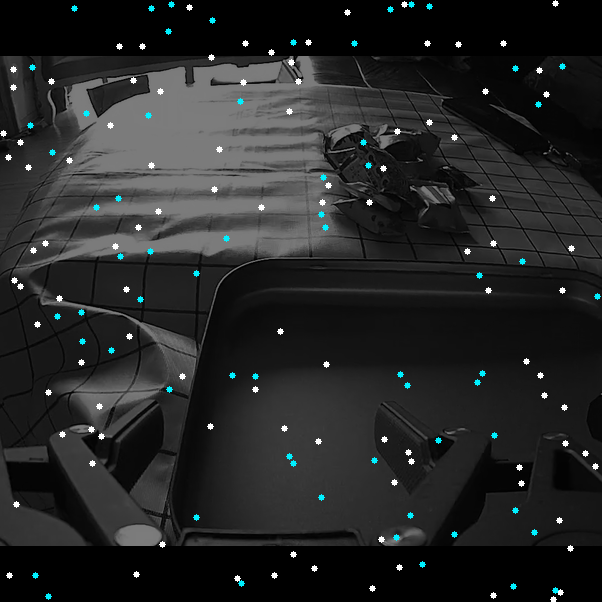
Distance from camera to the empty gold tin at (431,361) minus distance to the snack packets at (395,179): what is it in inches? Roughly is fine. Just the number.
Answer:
-4
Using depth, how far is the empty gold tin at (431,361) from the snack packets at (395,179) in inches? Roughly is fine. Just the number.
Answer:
7
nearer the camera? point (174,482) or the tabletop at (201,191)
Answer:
point (174,482)
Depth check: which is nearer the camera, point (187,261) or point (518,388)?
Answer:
point (518,388)
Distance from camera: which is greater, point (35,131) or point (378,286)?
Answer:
point (35,131)
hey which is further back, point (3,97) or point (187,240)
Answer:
point (3,97)
